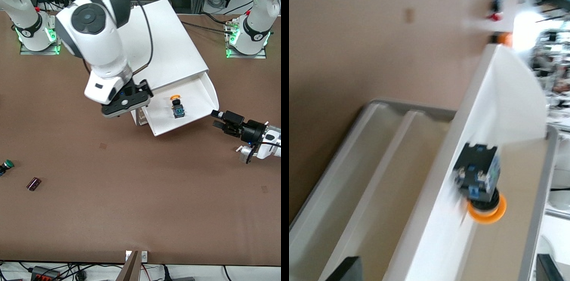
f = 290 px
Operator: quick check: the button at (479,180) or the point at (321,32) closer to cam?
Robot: the button at (479,180)
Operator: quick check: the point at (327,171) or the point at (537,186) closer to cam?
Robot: the point at (537,186)
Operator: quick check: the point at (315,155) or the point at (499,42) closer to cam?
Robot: the point at (315,155)
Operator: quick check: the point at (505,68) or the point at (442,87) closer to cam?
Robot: the point at (505,68)
